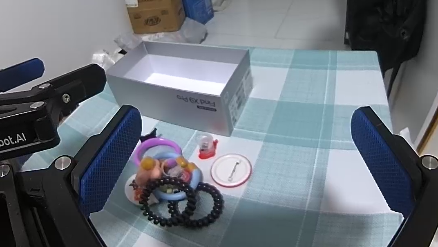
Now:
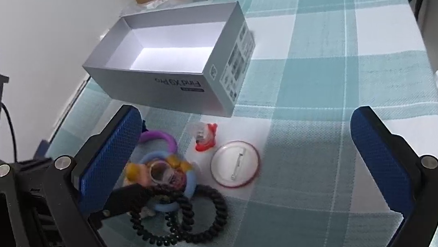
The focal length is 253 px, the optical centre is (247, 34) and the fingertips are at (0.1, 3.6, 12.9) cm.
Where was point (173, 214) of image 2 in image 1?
[175, 203]
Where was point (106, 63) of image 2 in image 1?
[124, 75]
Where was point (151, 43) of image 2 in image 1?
[162, 69]
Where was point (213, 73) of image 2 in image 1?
[226, 98]
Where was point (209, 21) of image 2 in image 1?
[221, 61]
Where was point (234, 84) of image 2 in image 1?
[236, 112]
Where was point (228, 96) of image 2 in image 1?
[231, 119]
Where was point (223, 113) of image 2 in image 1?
[224, 132]
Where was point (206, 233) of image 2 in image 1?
[204, 219]
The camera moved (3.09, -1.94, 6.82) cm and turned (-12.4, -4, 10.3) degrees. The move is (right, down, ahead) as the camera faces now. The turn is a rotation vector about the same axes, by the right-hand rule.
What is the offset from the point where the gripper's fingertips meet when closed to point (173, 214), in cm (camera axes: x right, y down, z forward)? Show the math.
Same point in image 1: (175, 203)
Lens distortion: noticeable, but triangulation still works here
Corrected for the turn = (175, 203) rotated by (12.4, 4, -10.3) degrees = (223, 139)
Parallax in y = 139 - 214 = -75 px
Pixels from centre = 139 - 34 = 105 px
Depth = (focal length * move down - pixels from centre * move ahead) / parallax = (253 * (-1.94) - 105 * 6.82) / (-75) = (-490.82 - 716.1) / (-75) = -1206.92 / (-75) = 16.1 cm
Right of the camera: about -6.1 cm
Down from the camera: about 14.7 cm
Offset = (right, down, depth) - fingertips = (-6.1, 14.7, 16.1) - (0.1, 3.6, 12.9) = (-6.2, 11.1, 3.2) cm
Would the fingertips close on that exact spot? no
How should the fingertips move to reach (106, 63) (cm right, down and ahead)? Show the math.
Same point in image 1: (124, 75)
Lens distortion: too large to triangulate
Estimated depth: about 28.6 cm
Right of the camera: about -18.1 cm
Down from the camera: about 3.8 cm
Offset = (right, down, depth) - fingertips = (-18.1, 3.8, 28.6) - (0.1, 3.6, 12.9) = (-18.2, 0.2, 15.7) cm
Would the fingertips close on that exact spot? no
